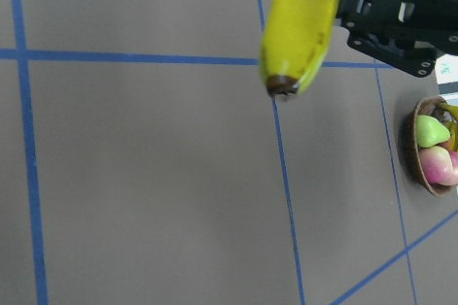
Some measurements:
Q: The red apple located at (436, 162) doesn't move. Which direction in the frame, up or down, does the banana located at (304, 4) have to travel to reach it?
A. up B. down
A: B
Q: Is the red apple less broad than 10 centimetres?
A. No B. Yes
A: B
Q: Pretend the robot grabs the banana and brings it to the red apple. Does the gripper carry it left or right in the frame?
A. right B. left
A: A
